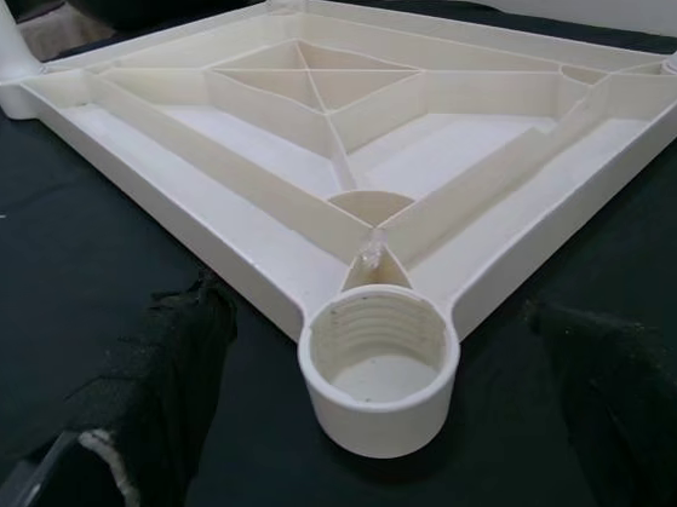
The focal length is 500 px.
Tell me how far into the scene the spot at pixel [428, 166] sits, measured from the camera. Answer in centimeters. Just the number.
30.3
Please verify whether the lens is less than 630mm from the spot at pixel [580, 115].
Yes
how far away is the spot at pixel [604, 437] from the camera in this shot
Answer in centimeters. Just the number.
7.5
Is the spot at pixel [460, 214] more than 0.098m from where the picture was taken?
Yes
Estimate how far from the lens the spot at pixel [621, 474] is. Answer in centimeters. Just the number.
7.1
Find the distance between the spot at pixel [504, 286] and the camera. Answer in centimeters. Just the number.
19.2
